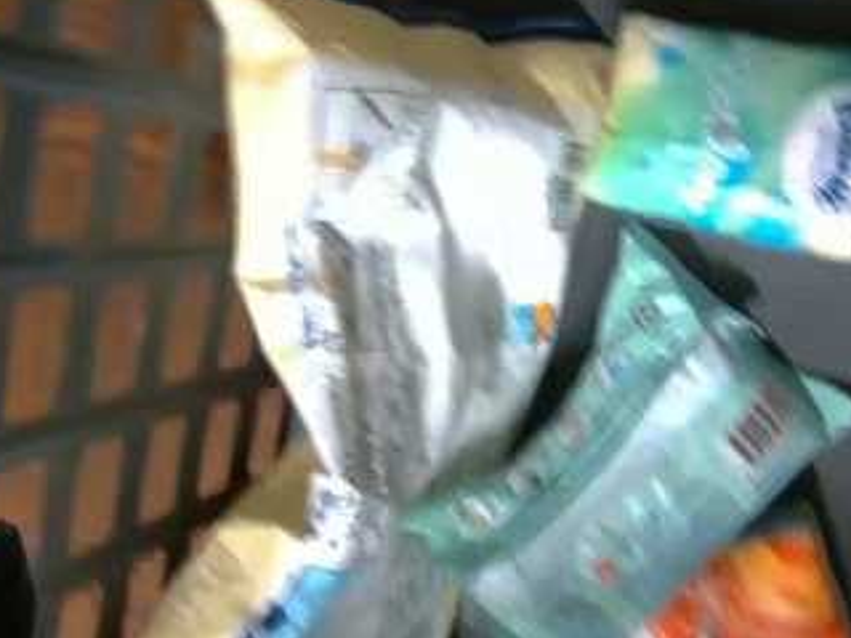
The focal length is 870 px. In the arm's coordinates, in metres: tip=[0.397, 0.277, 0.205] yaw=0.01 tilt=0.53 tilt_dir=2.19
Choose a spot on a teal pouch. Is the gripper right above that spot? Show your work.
Teal pouch: pixel (647, 455)
Spot straight below the gripper: (602, 382)
Error right in the picture ~ 0.013 m
Error up in the picture ~ -0.019 m
Picture right, in the arm's axes = (cos(yaw), sin(yaw)) = (cos(0.01), sin(0.01)) = (1.000, 0.010)
Picture up, in the arm's axes = (-sin(yaw), cos(yaw)) = (-0.010, 1.000)
Move = error right * picture right + error up * picture up = 0.013 * (1.000, 0.010) + (-0.019) * (-0.010, 1.000) = (0.013, -0.019) m
New position = tip + move = (0.397, 0.277) + (0.013, -0.019) = (0.410, 0.258) m
Distance to move = sqrt(0.013**2 + (-0.019)**2) = 0.023 m
Lined up (within 0.02 m)? 0.023 >= 0.02, so no
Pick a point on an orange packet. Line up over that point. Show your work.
Orange packet: pixel (767, 618)
Spot straight below the gripper: (602, 382)
Error right in the picture ~ 0.045 m
Error up in the picture ~ -0.061 m
Picture right, in the arm's axes = (cos(yaw), sin(yaw)) = (cos(0.01), sin(0.01)) = (1.000, 0.010)
Picture up, in the arm's axes = (-sin(yaw), cos(yaw)) = (-0.010, 1.000)
Move = error right * picture right + error up * picture up = 0.045 * (1.000, 0.010) + (-0.061) * (-0.010, 1.000) = (0.046, -0.061) m
New position = tip + move = (0.397, 0.277) + (0.046, -0.061) = (0.443, 0.216) m
Distance to move = sqrt(0.046**2 + (-0.061)**2) = 0.076 m
Lined up before the move (within 0.02 m)? 0.076 >= 0.02, so no
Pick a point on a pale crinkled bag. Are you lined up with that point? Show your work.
Pale crinkled bag: pixel (376, 248)
Spot straight below the gripper: (602, 382)
Error right in the picture ~ -0.039 m
Error up in the picture ~ 0.036 m
Picture right, in the arm's axes = (cos(yaw), sin(yaw)) = (cos(0.01), sin(0.01)) = (1.000, 0.010)
Picture up, in the arm's axes = (-sin(yaw), cos(yaw)) = (-0.010, 1.000)
Move = error right * picture right + error up * picture up = -0.039 * (1.000, 0.010) + 0.036 * (-0.010, 1.000) = (-0.039, 0.036) m
New position = tip + move = (0.397, 0.277) + (-0.039, 0.036) = (0.358, 0.313) m
Distance to move = sqrt((-0.039)**2 + 0.036**2) = 0.053 m
Lined up (within 0.02 m)? 0.053 >= 0.02, so no
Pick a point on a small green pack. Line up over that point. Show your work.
Small green pack: pixel (748, 139)
Spot straight below the gripper: (602, 382)
Error right in the picture ~ 0.037 m
Error up in the picture ~ 0.066 m
Picture right, in the arm's axes = (cos(yaw), sin(yaw)) = (cos(0.01), sin(0.01)) = (1.000, 0.010)
Picture up, in the arm's axes = (-sin(yaw), cos(yaw)) = (-0.010, 1.000)
Move = error right * picture right + error up * picture up = 0.037 * (1.000, 0.010) + 0.066 * (-0.010, 1.000) = (0.036, 0.066) m
New position = tip + move = (0.397, 0.277) + (0.036, 0.066) = (0.433, 0.343) m
Distance to move = sqrt(0.036**2 + 0.066**2) = 0.075 m
Lined up before the move (within 0.02 m)? 0.075 >= 0.02, so no
